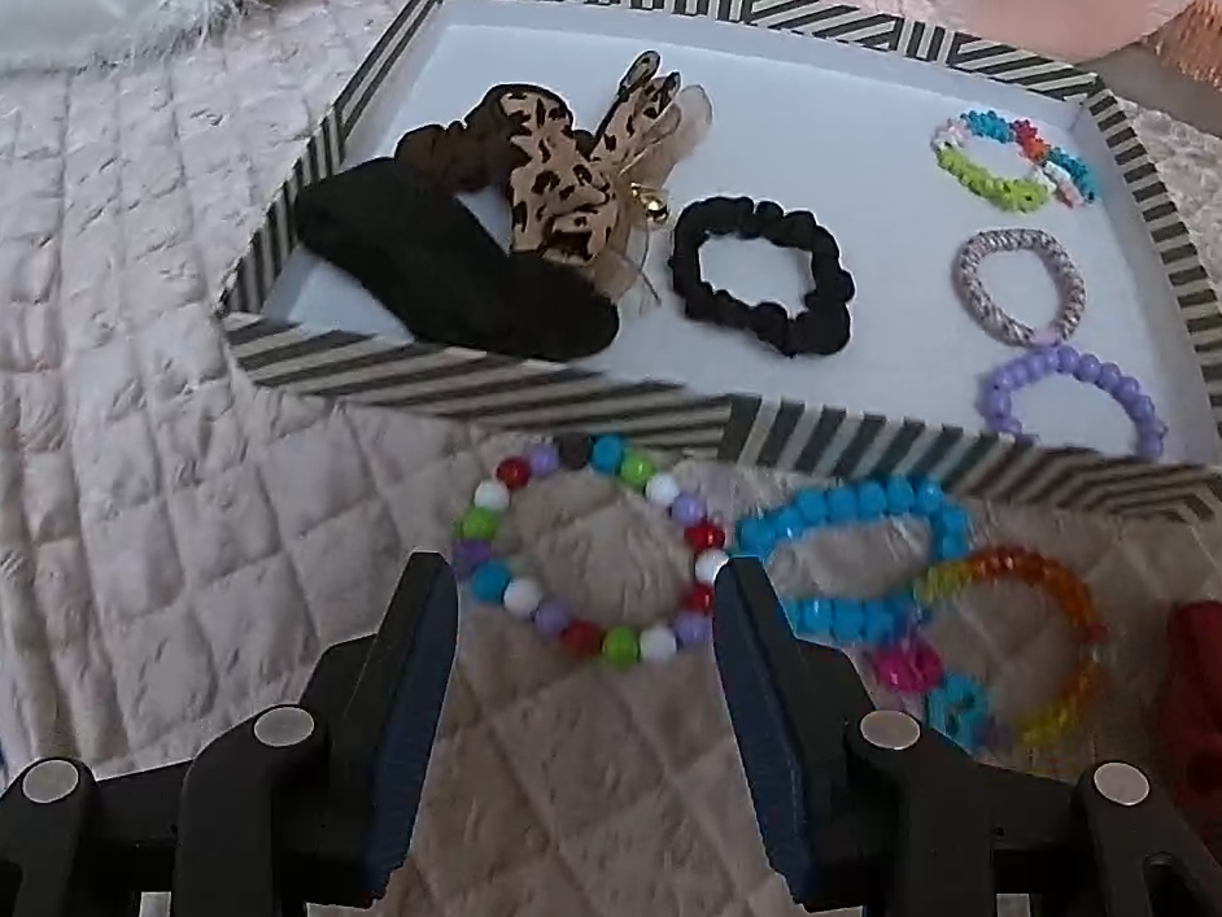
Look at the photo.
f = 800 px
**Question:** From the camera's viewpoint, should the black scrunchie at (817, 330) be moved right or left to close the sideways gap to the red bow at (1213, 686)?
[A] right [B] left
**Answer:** A

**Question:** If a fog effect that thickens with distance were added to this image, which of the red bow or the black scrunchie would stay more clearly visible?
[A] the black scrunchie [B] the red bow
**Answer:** B

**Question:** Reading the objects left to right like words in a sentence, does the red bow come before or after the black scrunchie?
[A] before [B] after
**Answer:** B

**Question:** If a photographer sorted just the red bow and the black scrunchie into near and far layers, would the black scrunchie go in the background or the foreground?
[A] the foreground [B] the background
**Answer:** B

